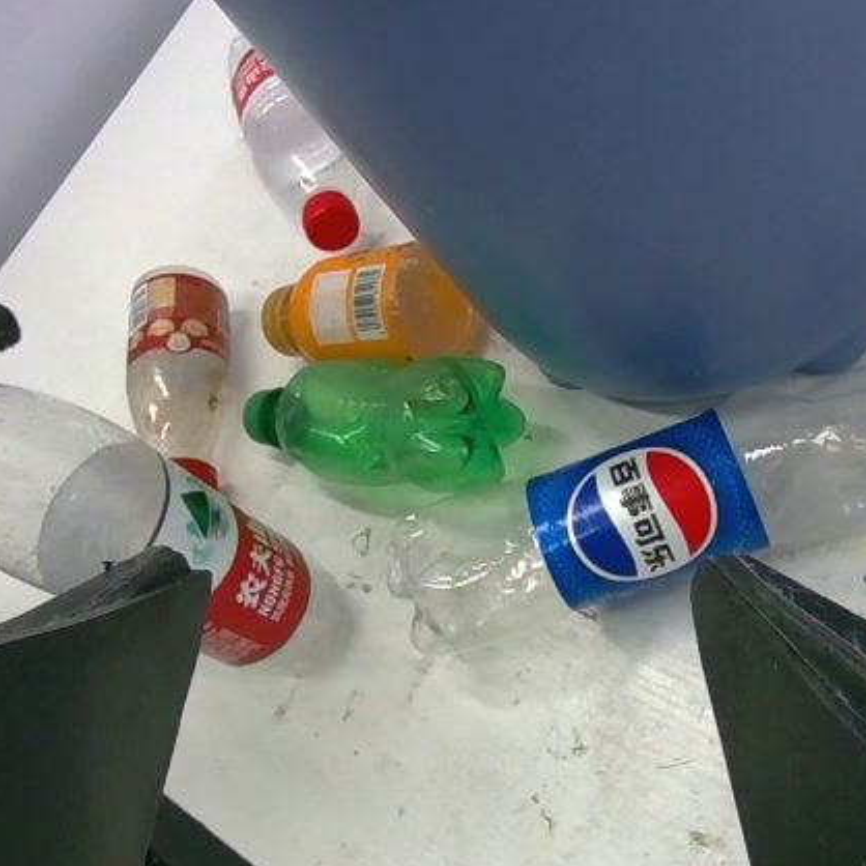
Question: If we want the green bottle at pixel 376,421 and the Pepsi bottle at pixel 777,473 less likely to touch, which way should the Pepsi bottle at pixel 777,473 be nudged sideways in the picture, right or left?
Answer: right

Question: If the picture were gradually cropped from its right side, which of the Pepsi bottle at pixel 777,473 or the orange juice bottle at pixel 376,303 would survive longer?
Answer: the orange juice bottle

